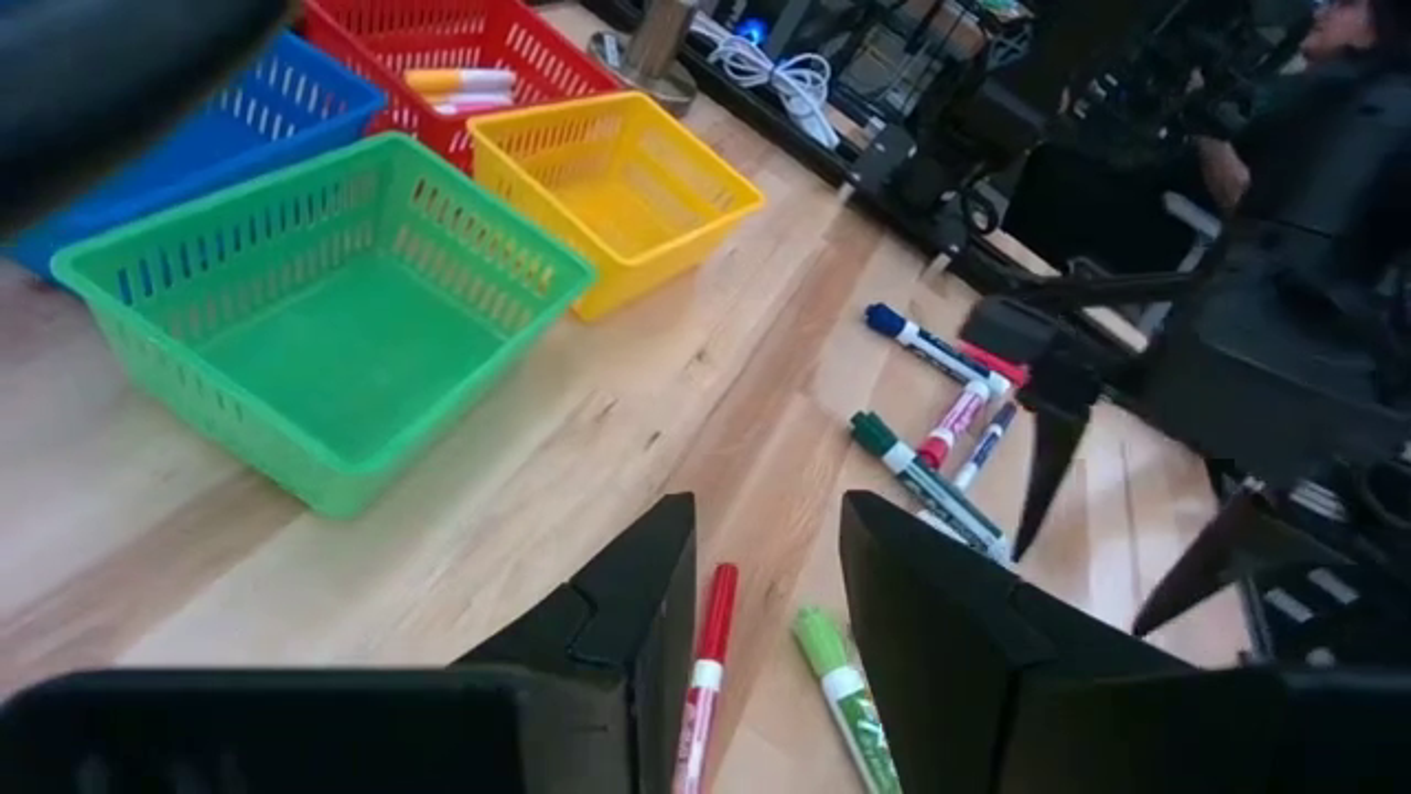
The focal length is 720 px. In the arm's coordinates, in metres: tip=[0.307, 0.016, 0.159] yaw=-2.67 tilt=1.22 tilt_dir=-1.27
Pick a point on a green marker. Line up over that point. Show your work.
Green marker: pixel (821, 638)
Going straight down, the gripper lands: below the picture
Gap right in the picture ≈ 0.112 m
Gap up in the picture ≈ 0.090 m
Picture right, in the arm's axes = (cos(yaw), sin(yaw)) = (cos(-2.67), sin(-2.67)) = (-0.891, -0.454)
Picture up, in the arm's axes = (-sin(yaw), cos(yaw)) = (0.454, -0.891)
Move = gap right · picture right + gap up · picture up = 0.112 · (-0.891, -0.454) + 0.090 · (0.454, -0.891) = (-0.059, -0.131) m
Goal = tip + move = (0.307, 0.016) + (-0.059, -0.131) = (0.248, -0.115) m
Length of the move = √((-0.059)² + (-0.131)²) = 0.144 m
Lined up already (within 0.02 m)? 0.144 ≥ 0.02, so no
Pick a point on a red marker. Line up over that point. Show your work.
Red marker: pixel (708, 673)
Going straight down, the gripper lands: below the picture
Gap right in the picture ≈ 0.061 m
Gap up in the picture ≈ 0.064 m
Picture right, in the arm's axes = (cos(yaw), sin(yaw)) = (cos(-2.67), sin(-2.67)) = (-0.891, -0.454)
Picture up, in the arm's axes = (-sin(yaw), cos(yaw)) = (0.454, -0.891)
Move = gap right · picture right + gap up · picture up = 0.061 · (-0.891, -0.454) + 0.064 · (0.454, -0.891) = (-0.025, -0.085) m
Goal = tip + move = (0.307, 0.016) + (-0.025, -0.085) = (0.282, -0.069) m
Length of the move = √((-0.025)² + (-0.085)²) = 0.089 m
Lined up already (within 0.02 m)? 0.089 ≥ 0.02, so no
